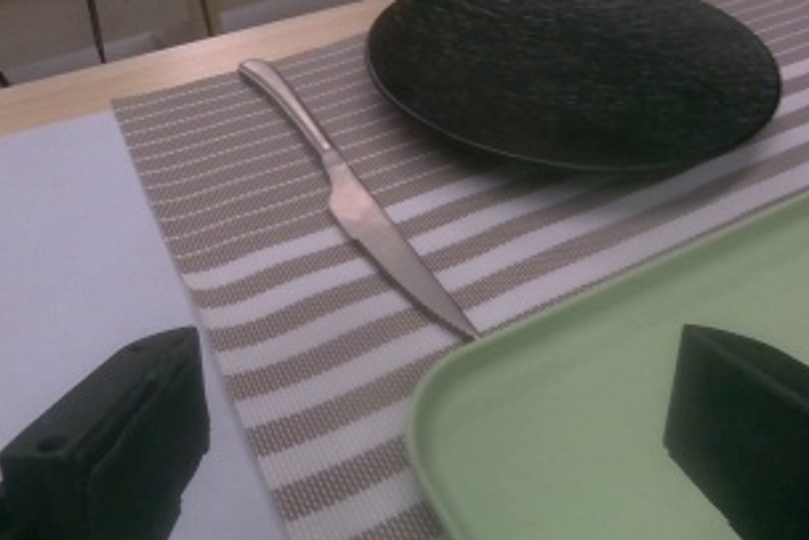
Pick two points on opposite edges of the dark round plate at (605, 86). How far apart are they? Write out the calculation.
Real size ≈ 19.6 cm
Edge pixels: (379, 85), (778, 85)
Size in the image = 778 - 379 = 399 px
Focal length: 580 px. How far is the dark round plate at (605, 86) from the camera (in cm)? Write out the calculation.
Depth = focal length · real size / size in the image = 580 · 19.6 / 399 = 28.5 cm
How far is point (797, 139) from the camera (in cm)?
28.6
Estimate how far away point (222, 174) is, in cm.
27.5
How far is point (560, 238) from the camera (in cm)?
24.4
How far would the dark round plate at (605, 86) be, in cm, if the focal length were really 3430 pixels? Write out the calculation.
Depth = focal length · real size / size in the image = 3430 · 19.6 / 399 = 168.5 cm
